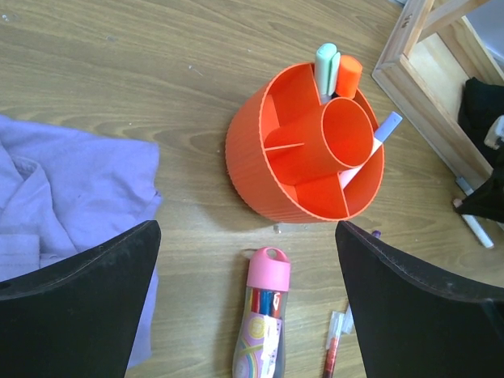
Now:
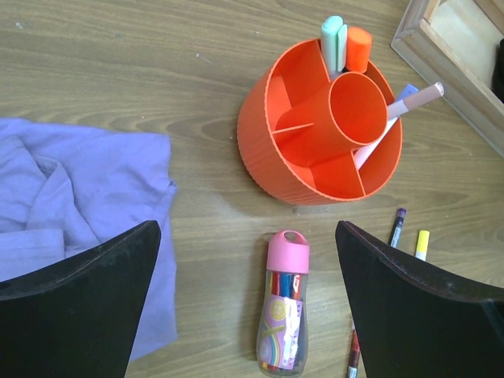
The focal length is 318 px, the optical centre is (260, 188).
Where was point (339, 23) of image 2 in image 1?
[333, 51]
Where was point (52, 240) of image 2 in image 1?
[26, 247]
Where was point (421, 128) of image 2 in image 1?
[396, 155]
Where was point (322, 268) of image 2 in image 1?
[300, 286]
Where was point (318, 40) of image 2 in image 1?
[312, 64]
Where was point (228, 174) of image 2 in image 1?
[213, 187]
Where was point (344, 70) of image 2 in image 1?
[334, 95]
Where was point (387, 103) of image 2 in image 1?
[373, 129]
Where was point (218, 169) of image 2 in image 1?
[204, 182]
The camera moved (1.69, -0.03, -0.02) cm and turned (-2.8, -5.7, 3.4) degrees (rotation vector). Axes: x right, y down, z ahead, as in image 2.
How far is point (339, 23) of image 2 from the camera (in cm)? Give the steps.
Same point in image 1: (333, 51)
Lens distortion: small
Corrected for the turn = (333, 51) rotated by (2.8, 5.7, -3.4) degrees = (360, 23)
Disparity in x = 360 - 339 = 21 px
Pixels from centre = 360 - 260 = 100 px
Depth = (focal length * move right - pixels from centre * move ahead) / disparity = (318 * 1.69 - 100 * (-0.02)) / 21 = (537.42 - (-2)) / 21 = 539.42 / 21 = 25.7 cm
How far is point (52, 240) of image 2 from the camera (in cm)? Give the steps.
Same point in image 1: (26, 247)
Lens distortion: small
Corrected for the turn = (26, 247) rotated by (2.8, 5.7, -3.4) degrees = (76, 240)
Disparity in x = 76 - 52 = 24 px
Pixels from centre = 76 - 260 = -184 px
Depth = (focal length * move right - pixels from centre * move ahead) / disparity = (318 * 1.69 - (-184) * (-0.02)) / 24 = (537.42 - 3.68) / 24 = 533.74 / 24 = 22.2 cm
